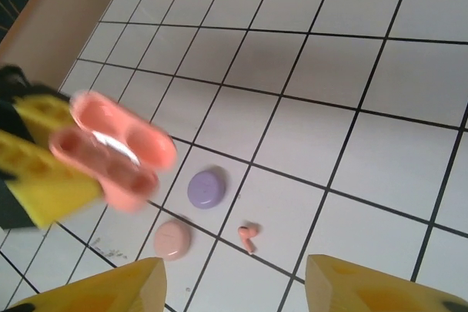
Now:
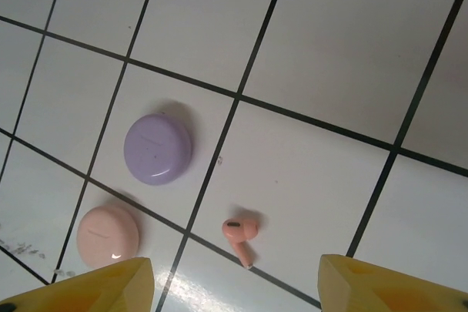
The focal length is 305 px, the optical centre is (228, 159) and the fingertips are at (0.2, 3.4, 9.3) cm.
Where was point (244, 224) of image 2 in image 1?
[250, 228]
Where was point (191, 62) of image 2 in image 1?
[227, 146]
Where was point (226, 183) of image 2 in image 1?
[242, 208]
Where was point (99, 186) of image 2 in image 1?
[168, 213]
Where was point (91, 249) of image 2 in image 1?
[162, 245]
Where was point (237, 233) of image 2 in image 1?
[246, 233]
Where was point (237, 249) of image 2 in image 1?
[245, 242]
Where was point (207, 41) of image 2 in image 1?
[236, 136]
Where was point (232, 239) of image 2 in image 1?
[243, 236]
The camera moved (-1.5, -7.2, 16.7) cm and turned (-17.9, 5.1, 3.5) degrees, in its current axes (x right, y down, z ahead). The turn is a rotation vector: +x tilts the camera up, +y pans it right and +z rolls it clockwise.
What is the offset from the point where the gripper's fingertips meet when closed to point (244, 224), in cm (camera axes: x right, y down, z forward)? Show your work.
In image 1: (250, 228)
Lens distortion: small
Corrected for the turn = (250, 228) rotated by (17.9, -5.1, -3.5) degrees = (224, 131)
Shift in y = 131 - 224 = -93 px
Pixels from centre = 131 - 159 = -28 px
Depth = (focal length * move down - pixels from centre * move ahead) / shift = (305 * (-7.2) - (-28) * 16.7) / (-93) = (-2196 - (-467.6)) / (-93) = -1728.4 / (-93) = 18.6 cm
Right of the camera = (x - centre x) * depth / focal length = (244 - 228) * 18.6 / 305 = 1.0 cm
Down from the camera = (y - centre y) * depth / focal length = (224 - 159) * 18.6 / 305 = 4.0 cm
From the fingertips = (right, down, depth) - fingertips = (1.0, 4.0, 18.6) - (0.2, 3.4, 9.3) = (0.8, 0.6, 9.3) cm
Between the fingers? no
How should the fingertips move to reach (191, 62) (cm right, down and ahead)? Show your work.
In image 1: (227, 146)
Lens distortion: small
Corrected for the turn = (227, 146) rotated by (17.9, -5.1, -3.5) degrees = (195, 47)
Shift in y = 47 - 62 = -15 px
Pixels from centre = 47 - 159 = -112 px
Depth = (focal length * move down - pixels from centre * move ahead) / shift = (305 * (-7.2) - (-112) * 16.7) / (-15) = (-2196 - (-1870.4)) / (-15) = -325.6 / (-15) = 21.7 cm
Right of the camera = (x - centre x) * depth / focal length = (191 - 228) * 21.7 / 305 = -2.6 cm
Down from the camera = (y - centre y) * depth / focal length = (62 - 159) * 21.7 / 305 = -6.9 cm
From the fingertips = (right, down, depth) - fingertips = (-2.6, -6.9, 21.7) - (0.2, 3.4, 9.3) = (-2.8, -10.3, 12.4) cm
Between the fingers? no
